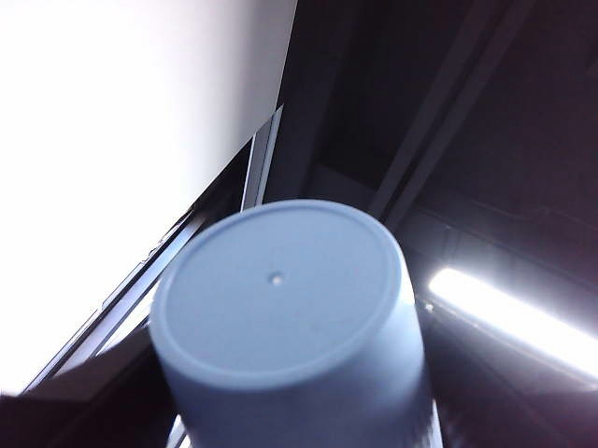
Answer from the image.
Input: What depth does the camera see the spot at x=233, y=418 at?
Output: 3.1 inches.
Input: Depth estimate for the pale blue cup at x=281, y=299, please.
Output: 3.5 inches.
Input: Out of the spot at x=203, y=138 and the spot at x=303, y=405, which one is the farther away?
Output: The spot at x=203, y=138.
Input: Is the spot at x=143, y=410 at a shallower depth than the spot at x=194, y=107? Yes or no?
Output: Yes.
